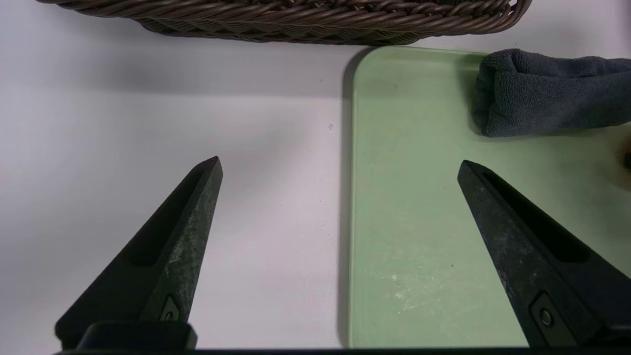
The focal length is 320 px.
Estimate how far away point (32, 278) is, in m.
0.239
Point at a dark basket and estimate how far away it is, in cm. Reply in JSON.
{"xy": [373, 22], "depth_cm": 17.9}
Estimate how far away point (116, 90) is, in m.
0.260
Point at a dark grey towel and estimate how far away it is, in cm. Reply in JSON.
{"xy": [544, 94], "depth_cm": 22.9}
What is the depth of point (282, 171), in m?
0.263
